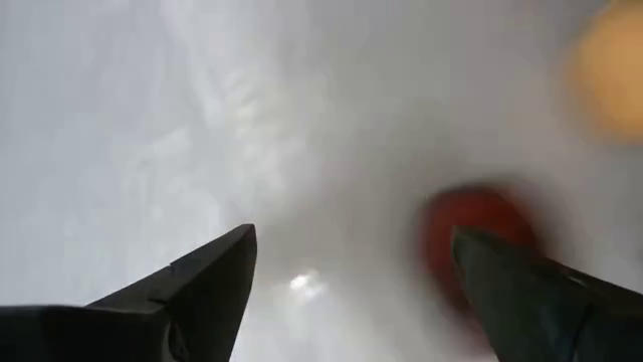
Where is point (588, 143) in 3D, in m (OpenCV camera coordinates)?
(0.158, -0.024, 0.193)

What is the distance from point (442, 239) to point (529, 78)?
0.367 feet

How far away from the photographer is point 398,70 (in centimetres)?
20.0

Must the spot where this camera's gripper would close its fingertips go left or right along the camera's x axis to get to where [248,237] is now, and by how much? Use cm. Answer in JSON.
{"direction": "left", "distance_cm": 3.3}

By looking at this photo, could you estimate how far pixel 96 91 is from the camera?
205 mm

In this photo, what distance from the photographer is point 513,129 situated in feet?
0.64

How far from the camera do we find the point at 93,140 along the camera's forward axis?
0.668 feet

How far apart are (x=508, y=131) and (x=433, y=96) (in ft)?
0.16

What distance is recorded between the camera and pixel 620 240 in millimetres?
189

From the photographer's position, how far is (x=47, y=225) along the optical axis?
201mm

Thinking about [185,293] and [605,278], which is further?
[605,278]

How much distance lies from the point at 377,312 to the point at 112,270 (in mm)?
163

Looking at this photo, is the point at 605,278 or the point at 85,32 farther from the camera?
the point at 85,32

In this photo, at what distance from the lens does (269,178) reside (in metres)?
0.20

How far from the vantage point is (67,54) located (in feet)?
0.68

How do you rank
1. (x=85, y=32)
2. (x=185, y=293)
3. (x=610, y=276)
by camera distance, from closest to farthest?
(x=185, y=293) → (x=610, y=276) → (x=85, y=32)

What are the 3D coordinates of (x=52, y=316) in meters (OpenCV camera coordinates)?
(-0.031, 0.015, 0.037)

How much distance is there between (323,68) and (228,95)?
0.06 meters

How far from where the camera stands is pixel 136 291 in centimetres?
6.3

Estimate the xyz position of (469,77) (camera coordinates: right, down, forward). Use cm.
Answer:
(8.9, -6.5, 19.8)

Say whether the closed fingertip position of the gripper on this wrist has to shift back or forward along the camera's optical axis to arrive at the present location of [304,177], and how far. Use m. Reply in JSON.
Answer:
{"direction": "forward", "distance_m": 0.088}

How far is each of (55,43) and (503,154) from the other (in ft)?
0.96

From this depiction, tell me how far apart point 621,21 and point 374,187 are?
0.473 feet

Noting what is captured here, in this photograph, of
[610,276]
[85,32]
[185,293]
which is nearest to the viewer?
[185,293]

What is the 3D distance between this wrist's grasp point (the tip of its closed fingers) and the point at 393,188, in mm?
93

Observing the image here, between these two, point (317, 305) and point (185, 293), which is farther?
point (317, 305)

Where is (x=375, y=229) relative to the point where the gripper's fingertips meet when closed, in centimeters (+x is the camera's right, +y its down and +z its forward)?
(2.0, 0.8, 8.5)
